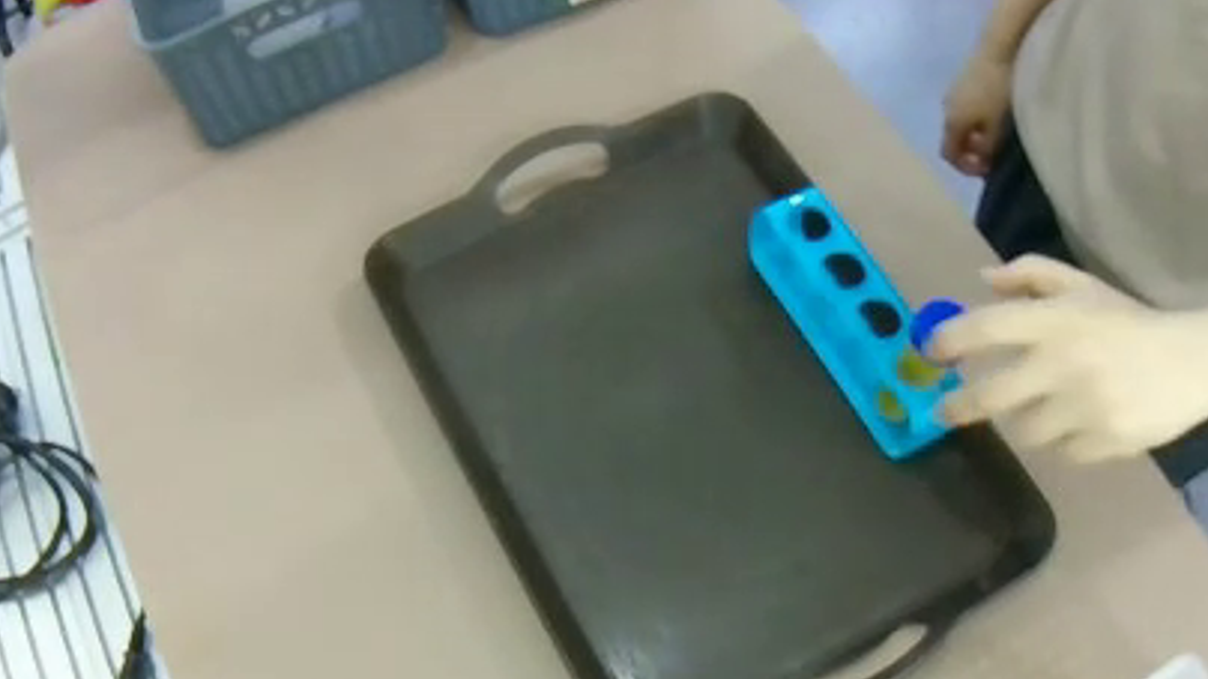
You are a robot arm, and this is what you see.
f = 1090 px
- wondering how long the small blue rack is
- 17.3 centimeters
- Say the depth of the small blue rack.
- 63.3 centimeters
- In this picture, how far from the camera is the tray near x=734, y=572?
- 61.8 centimeters
